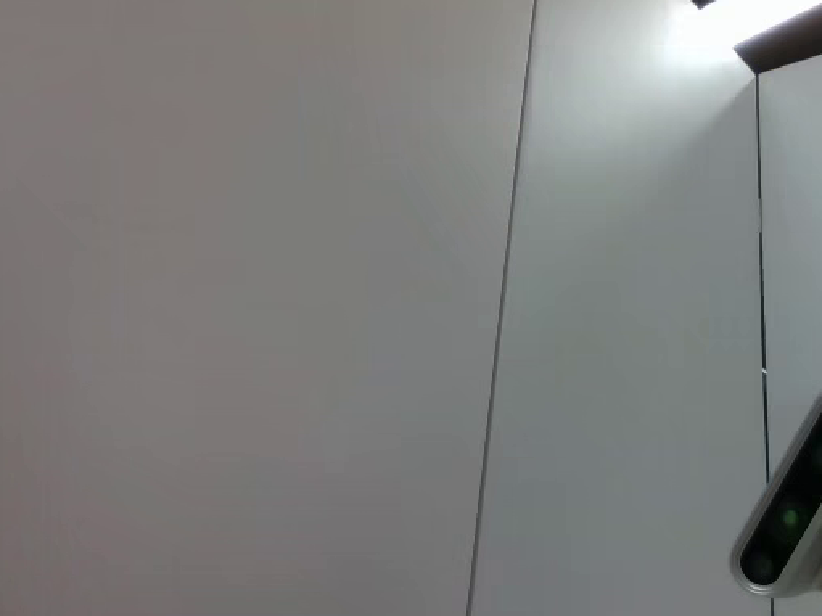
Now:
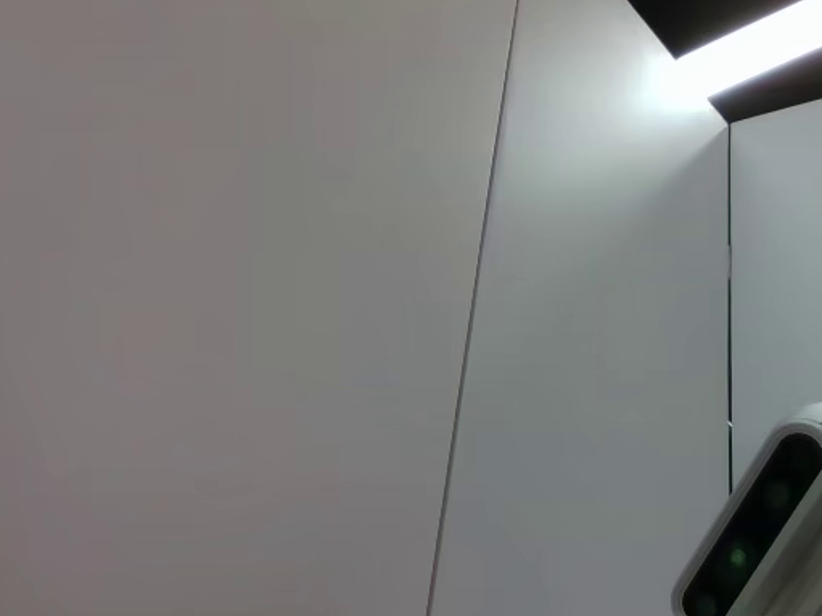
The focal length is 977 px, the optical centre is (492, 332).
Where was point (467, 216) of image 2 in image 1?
[494, 181]
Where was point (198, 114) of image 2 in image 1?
[227, 90]
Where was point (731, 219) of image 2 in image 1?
[759, 173]
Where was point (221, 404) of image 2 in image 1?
[261, 376]
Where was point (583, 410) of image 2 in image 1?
[615, 371]
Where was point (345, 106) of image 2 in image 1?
[370, 75]
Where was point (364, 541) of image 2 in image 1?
[404, 505]
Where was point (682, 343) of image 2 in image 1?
[713, 300]
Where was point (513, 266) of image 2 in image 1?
[542, 229]
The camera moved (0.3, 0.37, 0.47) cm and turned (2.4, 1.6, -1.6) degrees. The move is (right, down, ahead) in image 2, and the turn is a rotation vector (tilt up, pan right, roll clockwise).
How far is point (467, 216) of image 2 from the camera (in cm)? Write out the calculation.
Same point in image 1: (494, 181)
Lens distortion: small
Corrected for the turn = (494, 181) rotated by (-2.4, -1.6, 1.6) degrees = (470, 222)
Shift in y = 222 - 216 = 6 px, too small to triangulate
Depth ≈ 75.1 cm
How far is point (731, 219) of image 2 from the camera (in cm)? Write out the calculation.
Same point in image 1: (759, 173)
Lens distortion: small
Corrected for the turn = (759, 173) rotated by (-2.4, -1.6, 1.6) degrees = (732, 223)
Shift in y = 223 - 219 = 4 px, too small to triangulate
Depth ≈ 118.1 cm
